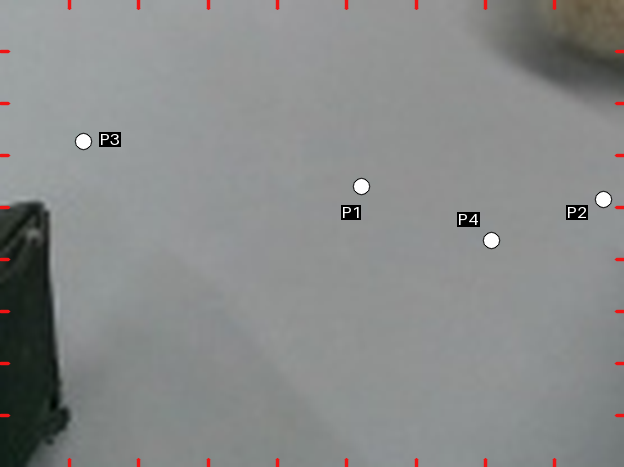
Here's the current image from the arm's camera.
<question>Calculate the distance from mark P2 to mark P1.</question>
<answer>They're about 2.9cm apart.</answer>
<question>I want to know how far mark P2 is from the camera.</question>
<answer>About 11.6cm.</answer>
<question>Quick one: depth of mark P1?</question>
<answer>11.7cm or so.</answer>
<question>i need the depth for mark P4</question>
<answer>It's about 11.4cm away.</answer>
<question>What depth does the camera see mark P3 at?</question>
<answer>12.2cm or so.</answer>
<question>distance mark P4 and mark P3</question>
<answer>Estimated: 5.2cm.</answer>
